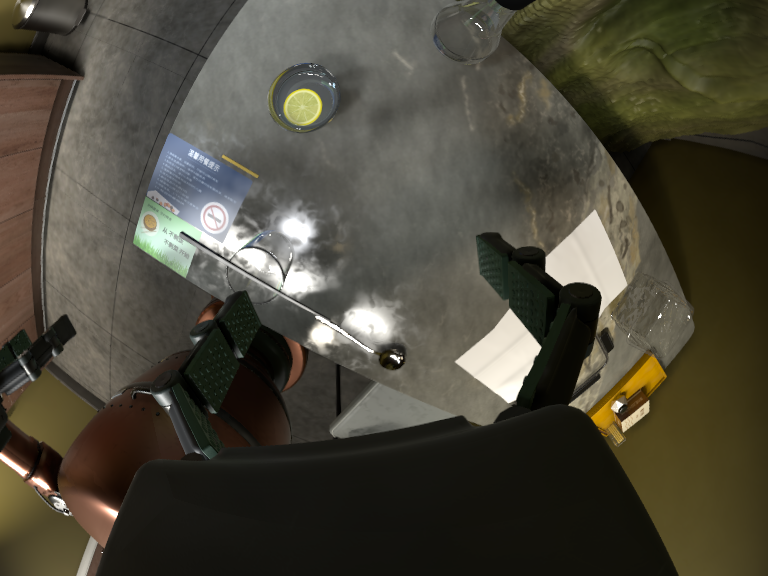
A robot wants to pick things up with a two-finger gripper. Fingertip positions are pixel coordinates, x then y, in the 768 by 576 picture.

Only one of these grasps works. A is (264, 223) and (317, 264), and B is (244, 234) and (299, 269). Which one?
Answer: B

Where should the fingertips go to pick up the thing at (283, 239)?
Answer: [[251, 230], [297, 268]]

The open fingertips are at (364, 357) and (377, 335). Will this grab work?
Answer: Yes

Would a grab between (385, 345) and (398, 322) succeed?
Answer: No

